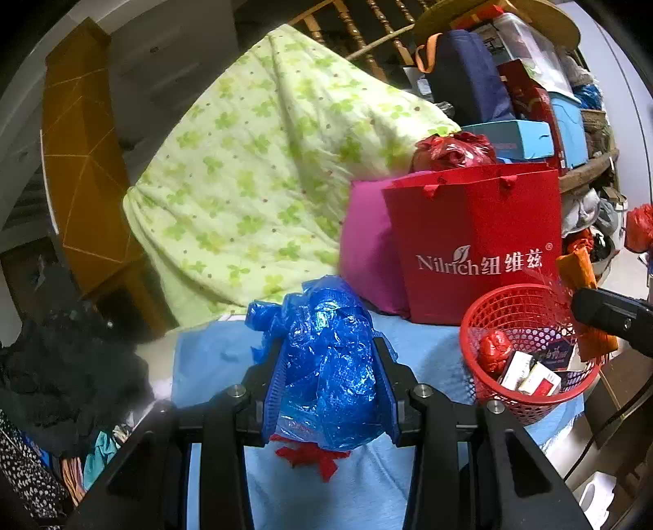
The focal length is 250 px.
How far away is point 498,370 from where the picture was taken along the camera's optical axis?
324 millimetres

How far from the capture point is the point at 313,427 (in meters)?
0.10

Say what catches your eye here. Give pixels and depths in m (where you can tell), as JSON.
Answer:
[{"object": "green clover-print quilt", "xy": [261, 162], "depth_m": 1.038}, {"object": "light blue cloth", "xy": [212, 367], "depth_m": 0.702}, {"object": "crumpled blue plastic bag", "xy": [326, 347], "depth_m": 0.106}, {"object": "pink cushion", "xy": [367, 248], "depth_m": 0.646}, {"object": "red mesh basket", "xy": [526, 309]}]

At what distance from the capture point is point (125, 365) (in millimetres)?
609

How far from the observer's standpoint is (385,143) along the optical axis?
689mm

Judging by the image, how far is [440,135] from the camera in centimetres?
57.2

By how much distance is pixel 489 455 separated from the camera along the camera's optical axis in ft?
0.14

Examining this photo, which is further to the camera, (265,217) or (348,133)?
(265,217)

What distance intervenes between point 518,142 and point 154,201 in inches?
57.02

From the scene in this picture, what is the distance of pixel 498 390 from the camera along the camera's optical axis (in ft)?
0.69

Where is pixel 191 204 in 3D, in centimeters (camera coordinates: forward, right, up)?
(101.8, -63.1, 35.2)

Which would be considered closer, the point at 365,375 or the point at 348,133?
the point at 365,375

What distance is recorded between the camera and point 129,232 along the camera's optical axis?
0.95 metres

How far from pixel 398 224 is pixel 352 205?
35.1 centimetres

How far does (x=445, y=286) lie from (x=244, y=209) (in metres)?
0.93

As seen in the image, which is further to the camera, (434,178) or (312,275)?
(312,275)

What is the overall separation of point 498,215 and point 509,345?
0.693 ft

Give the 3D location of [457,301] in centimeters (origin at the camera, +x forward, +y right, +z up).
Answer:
(45.5, 26.6, -4.5)
